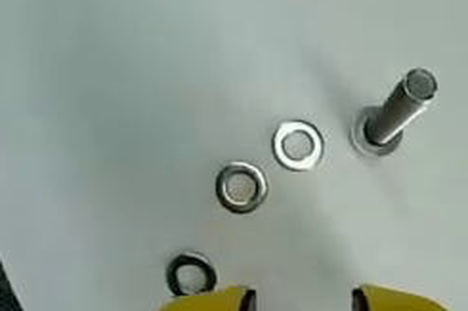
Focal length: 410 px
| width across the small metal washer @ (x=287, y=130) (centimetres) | 1.9 |
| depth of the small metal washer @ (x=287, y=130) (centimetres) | 15.6 |
